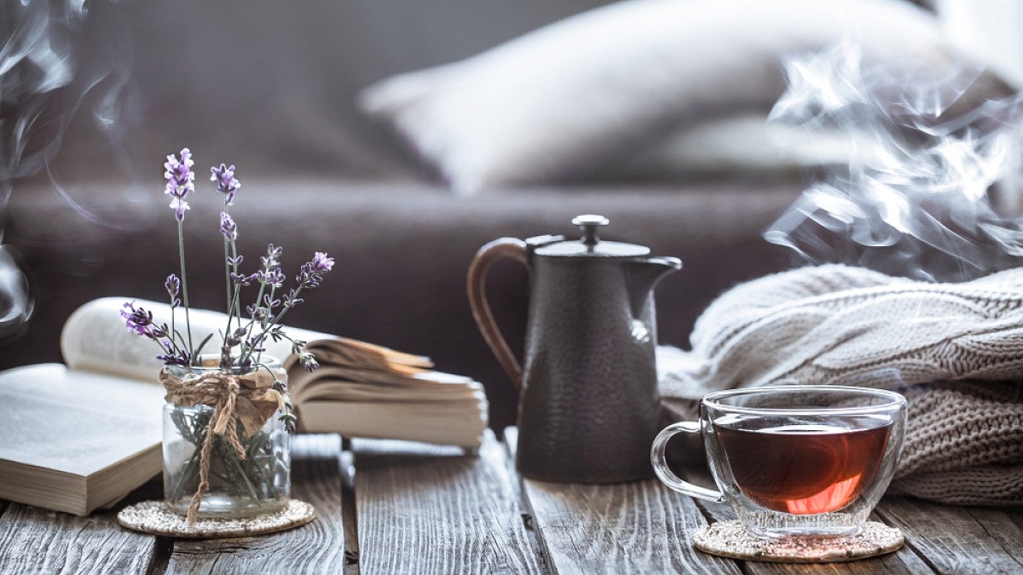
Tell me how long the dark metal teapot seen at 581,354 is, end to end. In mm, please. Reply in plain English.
Based on the photo, the length of the dark metal teapot seen at 581,354 is estimated at 151 mm.
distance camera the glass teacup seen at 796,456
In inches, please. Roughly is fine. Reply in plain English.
From the lens, the glass teacup seen at 796,456 is about 33 in away.
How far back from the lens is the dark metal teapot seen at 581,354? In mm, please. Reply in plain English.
The depth of the dark metal teapot seen at 581,354 is 1018 mm.
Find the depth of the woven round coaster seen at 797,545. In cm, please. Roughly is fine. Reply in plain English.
Along the camera's viewing axis, the woven round coaster seen at 797,545 is 85 cm out.
